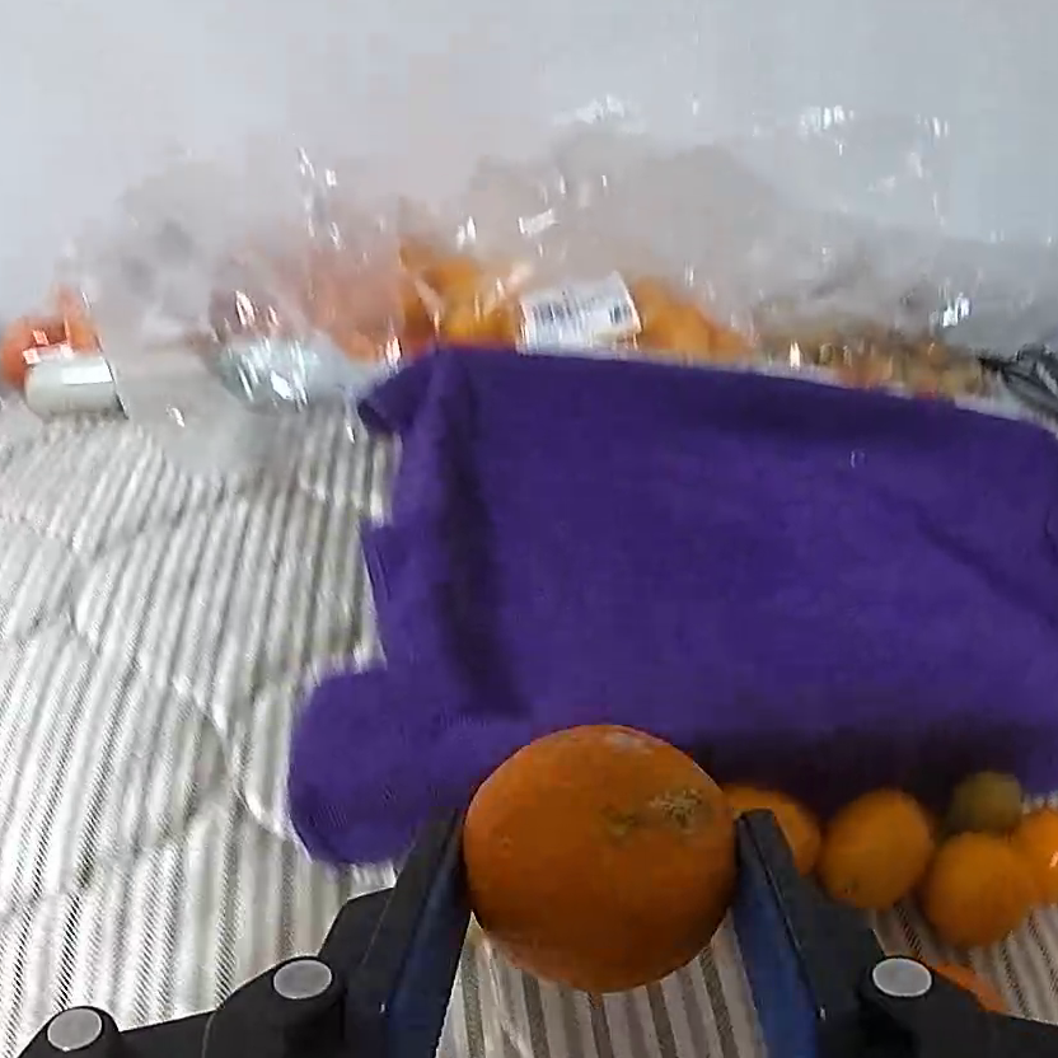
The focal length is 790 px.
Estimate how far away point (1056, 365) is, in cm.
43.4
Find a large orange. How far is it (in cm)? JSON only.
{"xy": [600, 864], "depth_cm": 10.1}
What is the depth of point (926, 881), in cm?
20.3
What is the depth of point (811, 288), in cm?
40.3
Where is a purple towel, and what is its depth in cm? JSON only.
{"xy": [827, 589], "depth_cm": 29.9}
